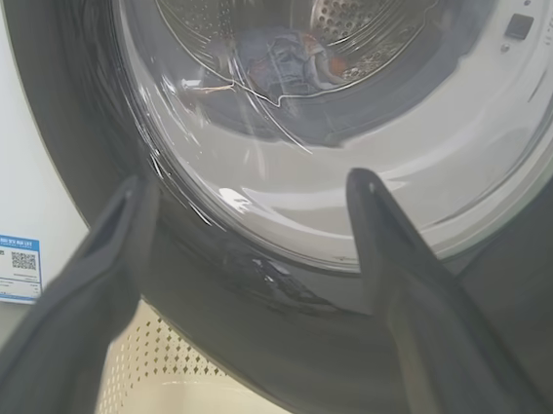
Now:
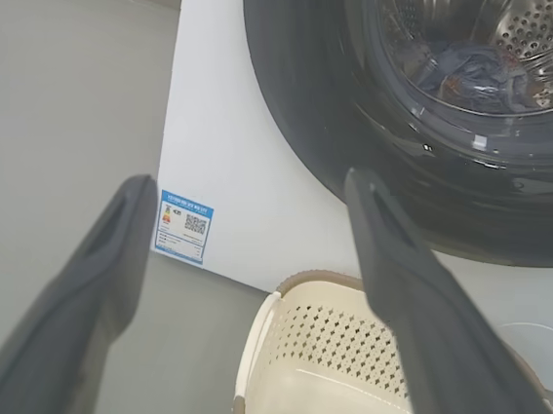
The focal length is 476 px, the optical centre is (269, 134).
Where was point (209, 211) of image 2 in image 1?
[34, 244]
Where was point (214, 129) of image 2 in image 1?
[15, 154]
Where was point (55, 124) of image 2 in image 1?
out of view
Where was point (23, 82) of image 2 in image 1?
out of view
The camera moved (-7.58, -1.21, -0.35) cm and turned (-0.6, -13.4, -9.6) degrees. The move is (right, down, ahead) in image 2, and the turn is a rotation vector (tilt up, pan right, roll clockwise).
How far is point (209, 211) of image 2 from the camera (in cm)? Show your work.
Match in image 1: (34, 244)
Lens distortion: small
With the camera's turn undone = (34, 244) rotated by (0.6, 13.4, 9.6) degrees = (147, 201)
Parallax in x = 147 - 209 = -62 px
Pixels from centre = 147 - 269 = -122 px
Depth = (focal length · move right - pixels from centre · move ahead) / parallax = (476 · (-7.58) - (-122) · (-0.35)) / (-62) = (-3608.08 - 42.7) / (-62) = -3650.78 / (-62) = 58.9 cm
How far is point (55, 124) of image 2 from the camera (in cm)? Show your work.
Match in image 1: out of view, so can't triangulate
Estimated depth ≈ 84.1 cm
